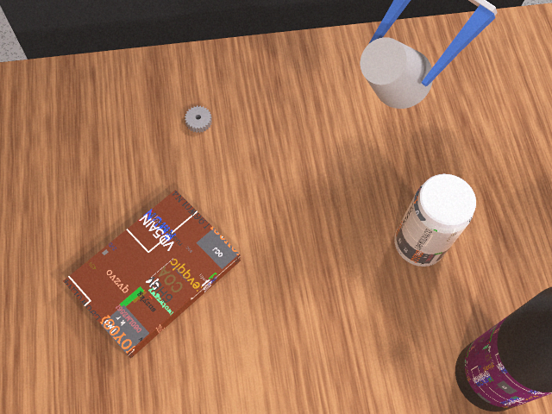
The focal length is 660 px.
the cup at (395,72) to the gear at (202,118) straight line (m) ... 0.331
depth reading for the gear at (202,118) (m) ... 0.943
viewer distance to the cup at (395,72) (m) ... 0.707
